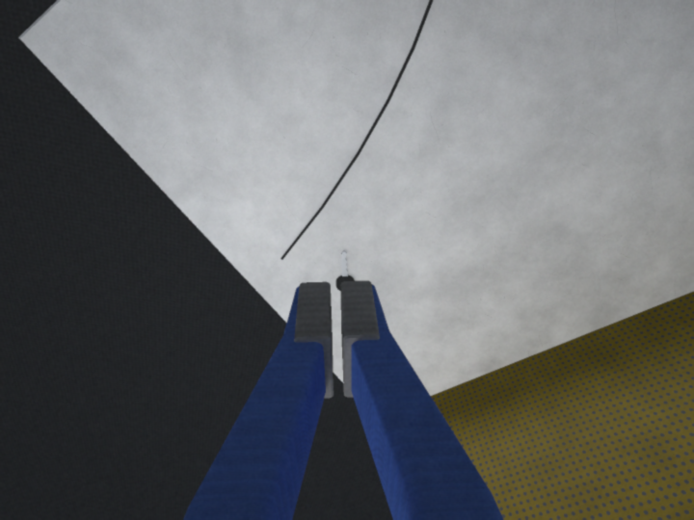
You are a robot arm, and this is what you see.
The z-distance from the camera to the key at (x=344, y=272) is 0.46 m.
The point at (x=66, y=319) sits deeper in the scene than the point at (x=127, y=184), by 0.29 m.
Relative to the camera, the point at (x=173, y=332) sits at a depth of 1.61 m.
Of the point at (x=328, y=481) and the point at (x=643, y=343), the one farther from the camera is the point at (x=328, y=481).
